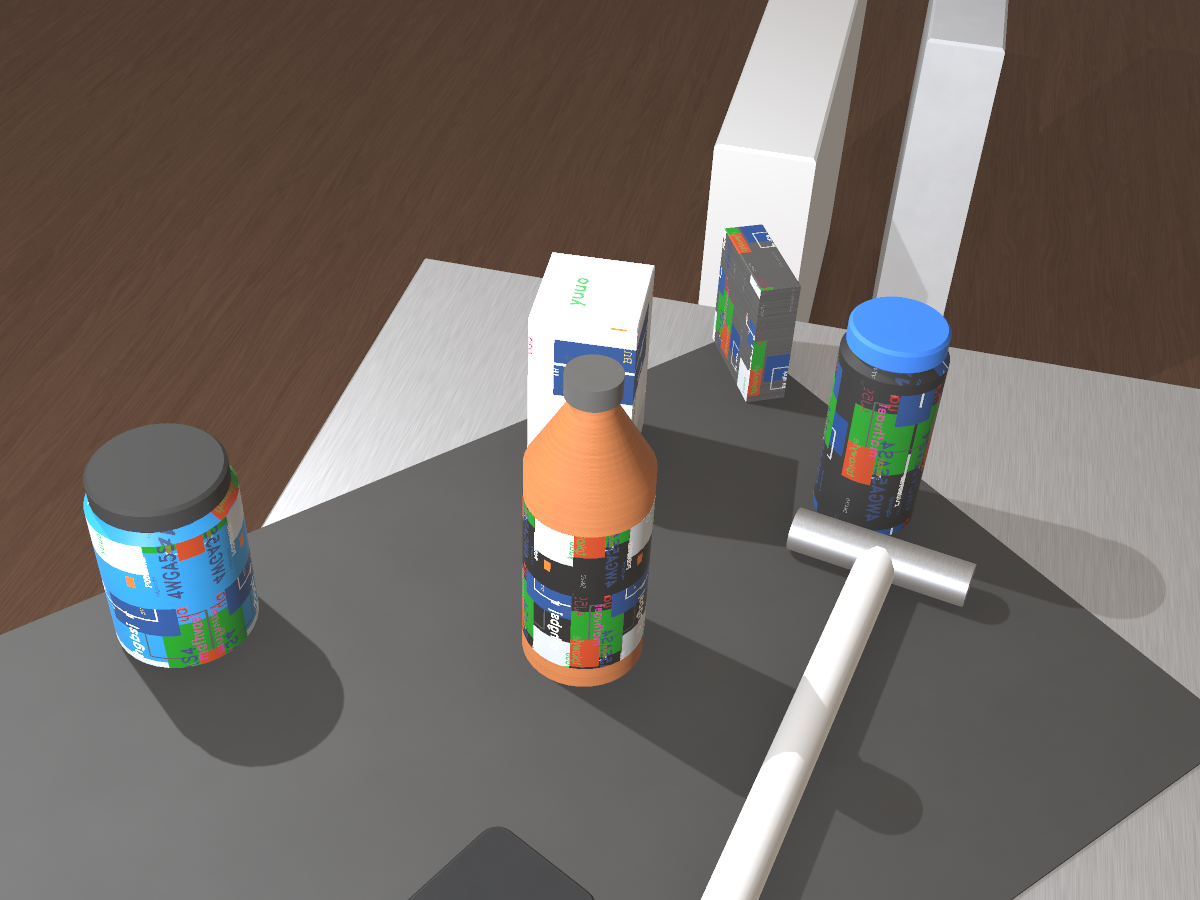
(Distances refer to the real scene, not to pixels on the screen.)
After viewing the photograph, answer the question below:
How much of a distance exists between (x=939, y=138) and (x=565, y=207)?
43.38 inches

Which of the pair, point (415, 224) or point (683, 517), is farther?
point (415, 224)

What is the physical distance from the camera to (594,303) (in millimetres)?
871

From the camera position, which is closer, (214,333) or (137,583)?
(137,583)

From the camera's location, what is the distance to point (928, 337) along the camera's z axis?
2.717ft

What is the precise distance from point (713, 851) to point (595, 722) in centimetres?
10.0

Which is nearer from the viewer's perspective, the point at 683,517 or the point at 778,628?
the point at 778,628

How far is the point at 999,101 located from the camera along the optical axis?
3.27m

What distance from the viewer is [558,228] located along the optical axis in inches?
110.36

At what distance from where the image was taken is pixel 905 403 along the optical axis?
83.5 centimetres

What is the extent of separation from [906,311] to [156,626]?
457mm

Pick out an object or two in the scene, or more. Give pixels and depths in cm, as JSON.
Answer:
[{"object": "box", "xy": [755, 312], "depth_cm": 96.5}, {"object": "bottle", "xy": [587, 531], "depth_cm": 73.4}]

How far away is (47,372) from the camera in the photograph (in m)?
2.41

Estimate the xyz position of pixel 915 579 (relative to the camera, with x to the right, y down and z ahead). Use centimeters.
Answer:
(18.7, 7.7, 86.3)

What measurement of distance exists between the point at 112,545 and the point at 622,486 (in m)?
0.26

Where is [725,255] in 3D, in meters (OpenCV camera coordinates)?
(0.087, -0.135, 1.010)

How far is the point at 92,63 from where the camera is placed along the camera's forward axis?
3.25 m

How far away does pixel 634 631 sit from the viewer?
80.4cm
